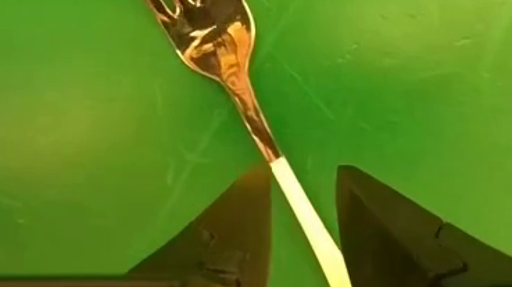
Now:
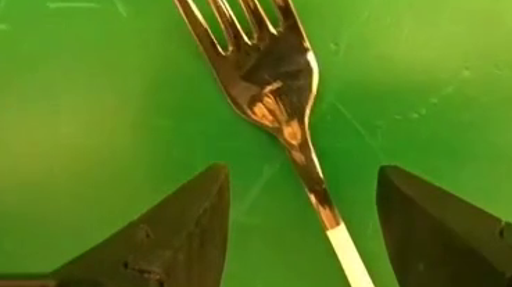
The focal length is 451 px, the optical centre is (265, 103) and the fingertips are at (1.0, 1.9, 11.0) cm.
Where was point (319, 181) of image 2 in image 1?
[260, 121]
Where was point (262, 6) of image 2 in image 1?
out of view
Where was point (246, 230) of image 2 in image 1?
[203, 169]
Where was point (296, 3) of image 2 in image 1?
out of view
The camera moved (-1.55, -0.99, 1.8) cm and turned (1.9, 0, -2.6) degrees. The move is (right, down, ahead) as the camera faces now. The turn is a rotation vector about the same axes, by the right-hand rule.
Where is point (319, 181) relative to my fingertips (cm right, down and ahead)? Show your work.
Same point in image 1: (260, 121)
Lens distortion: small
Without the rotation = (260, 121) rotated by (-1.9, 0, 2.6) degrees = (259, 136)
Parallax in x = 259 - 319 = -60 px
Pixels from centre = 259 - 265 = -6 px
Depth = (focal length · move right - pixels from centre · move ahead) / parallax = (451 · (-1.55) - (-6) · 1.8) / (-60) = (-699.05 - (-10.8)) / (-60) = -688.25 / (-60) = 11.5 cm
Right of the camera = (x - centre x) · depth / focal length = (319 - 265) · 11.5 / 451 = 1.4 cm
Down from the camera = (y - centre y) · depth / focal length = (181 - 103) · 11.5 / 451 = 2.0 cm
Offset = (right, down, depth) - fingertips = (1.4, 2.0, 11.5) - (1.0, 1.9, 11.0) = (0.4, 0.1, 0.5) cm
Would closing now pinch that exact spot? yes
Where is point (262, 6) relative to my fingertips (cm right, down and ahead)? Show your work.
Same point in image 1: out of view, so can't triangulate
Depth by eye ≈ 11.1 cm
Right of the camera = (x - centre x) · depth / focal length = (262 - 265) · 11.1 / 451 = -0.1 cm
Down from the camera = (y - centre y) · depth / focal length = (6 - 103) · 11.1 / 451 = -2.4 cm
Offset = (right, down, depth) - fingertips = (-0.1, -2.4, 11.1) - (1.0, 1.9, 11.0) = (-1.1, -4.3, 0.1) cm
Would closing now pinch that exact spot? no
